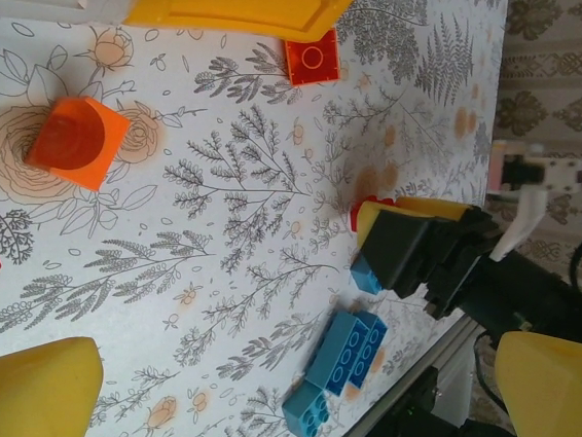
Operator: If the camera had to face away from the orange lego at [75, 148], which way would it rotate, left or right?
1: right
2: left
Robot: 1
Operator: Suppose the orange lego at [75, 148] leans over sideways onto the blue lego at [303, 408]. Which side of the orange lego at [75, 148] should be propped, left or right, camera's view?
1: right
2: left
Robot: 1
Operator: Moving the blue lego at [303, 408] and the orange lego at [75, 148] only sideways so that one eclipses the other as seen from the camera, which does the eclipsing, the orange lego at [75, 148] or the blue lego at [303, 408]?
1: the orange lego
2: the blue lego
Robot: 1
